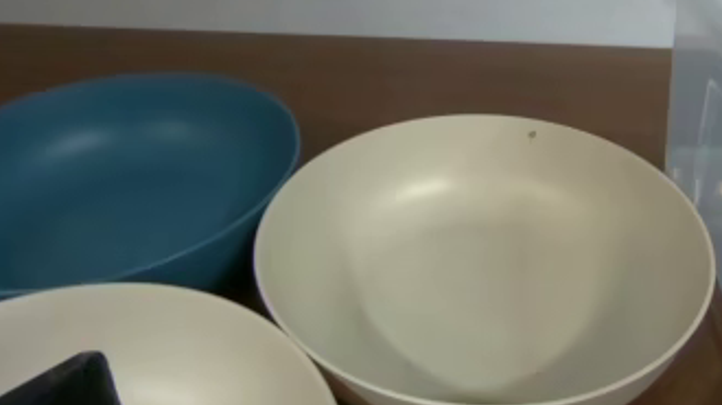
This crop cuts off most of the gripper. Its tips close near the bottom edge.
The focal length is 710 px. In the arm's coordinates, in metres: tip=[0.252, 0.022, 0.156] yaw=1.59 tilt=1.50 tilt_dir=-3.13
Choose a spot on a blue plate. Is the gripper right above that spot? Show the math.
Blue plate: at (103, 182)
Where the gripper would land: below the picture
Offset right in the picture ≈ -0.215 m
Offset up in the picture ≈ 0.289 m
Picture right, in the arm's axes = (cos(yaw), sin(yaw)) = (cos(1.59), sin(1.59)) = (-0.019, 1.000)
Picture up, in the arm's axes = (-sin(yaw), cos(yaw)) = (-1.000, -0.019)
Move = offset right × picture right + offset up × picture up = -0.215 × (-0.019, 1.000) + 0.289 × (-1.000, -0.019) = (-0.285, -0.220) m
Target = tip + move = (0.252, 0.022) + (-0.285, -0.220) = (-0.033, -0.198) m
Length of the move = √((-0.285)² + (-0.220)²) = 0.360 m
Lined up (within 0.02 m)? 0.360 ≥ 0.02, so no
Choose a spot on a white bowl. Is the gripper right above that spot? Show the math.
White bowl: at (482, 255)
Where the gripper would land: below the picture
Offset right in the picture ≈ 0.011 m
Offset up in the picture ≈ 0.226 m
Picture right, in the arm's axes = (cos(yaw), sin(yaw)) = (cos(1.59), sin(1.59)) = (-0.019, 1.000)
Picture up, in the arm's axes = (-sin(yaw), cos(yaw)) = (-1.000, -0.019)
Move = offset right × picture right + offset up × picture up = 0.011 × (-0.019, 1.000) + 0.226 × (-1.000, -0.019) = (-0.226, 0.007) m
Target = tip + move = (0.252, 0.022) + (-0.226, 0.007) = (0.026, 0.029) m
Length of the move = √((-0.226)² + 0.007²) = 0.226 m
Lined up (within 0.02 m)? 0.226 ≥ 0.02, so no
